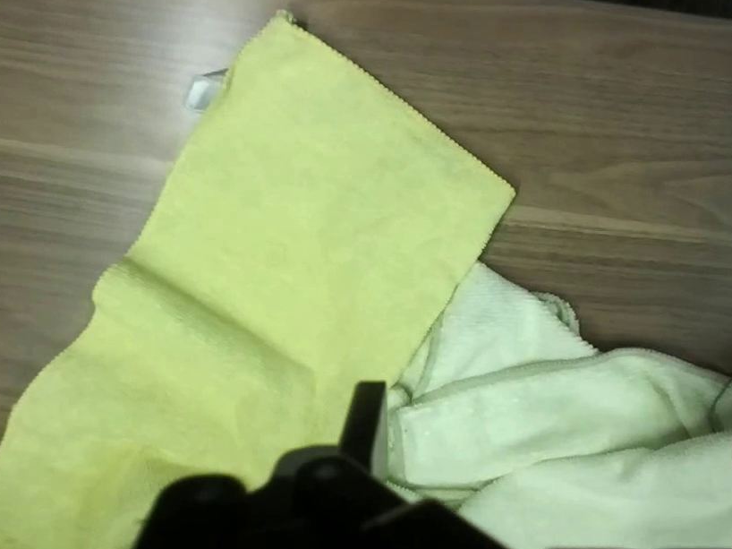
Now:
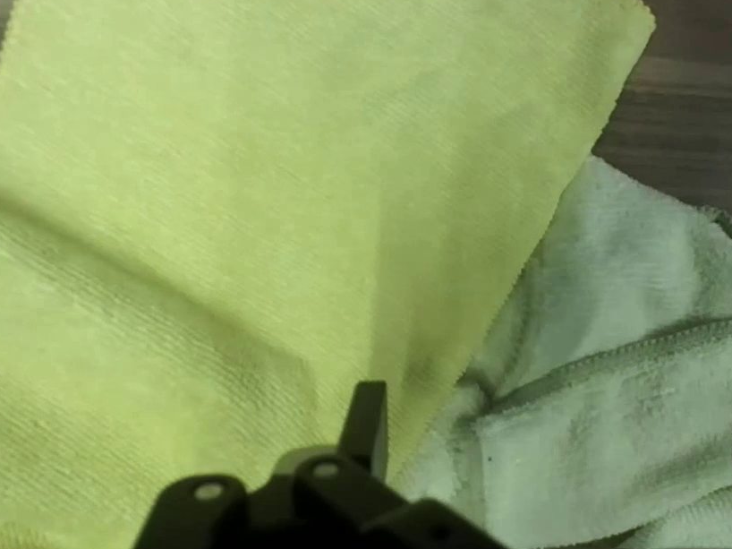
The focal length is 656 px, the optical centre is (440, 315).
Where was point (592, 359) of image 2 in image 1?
[470, 379]
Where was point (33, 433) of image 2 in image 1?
[164, 398]
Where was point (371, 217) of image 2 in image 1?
[349, 293]
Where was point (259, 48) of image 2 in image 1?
[293, 200]
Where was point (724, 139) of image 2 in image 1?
[561, 254]
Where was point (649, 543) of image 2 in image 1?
[503, 487]
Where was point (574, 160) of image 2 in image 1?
[463, 268]
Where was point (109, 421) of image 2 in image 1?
[203, 395]
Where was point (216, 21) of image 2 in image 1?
[270, 185]
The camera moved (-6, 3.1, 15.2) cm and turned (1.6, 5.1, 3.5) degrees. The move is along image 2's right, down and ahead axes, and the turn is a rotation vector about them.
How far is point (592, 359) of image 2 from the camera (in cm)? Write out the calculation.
Same point in image 1: (470, 379)
Lens distortion: small
With the camera's turn undone = (470, 379) rotated by (-1.6, -5.1, -3.5) degrees = (416, 397)
Disparity in x = 416 - 592 = -176 px
Pixels from centre = 416 - 440 = -24 px
Depth = (focal length * move right - pixels from centre * move ahead) / disparity = (656 * (-6) - (-24) * 15.2) / (-176) = (-3936 - (-364.8)) / (-176) = -3571.2 / (-176) = 20.3 cm
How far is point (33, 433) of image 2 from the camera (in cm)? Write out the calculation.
Same point in image 1: (164, 398)
Lens distortion: small
With the camera's turn undone = (164, 398) rotated by (-1.6, -5.1, -3.5) degrees = (98, 440)
Disparity in x = 98 - 33 = 65 px
Pixels from centre = 98 - 440 = -342 px
Depth = (focal length * move right - pixels from centre * move ahead) / disparity = (656 * (-6) - (-342) * 15.2) / 65 = (-3936 - (-5198.4)) / 65 = 1262.4 / 65 = 19.4 cm
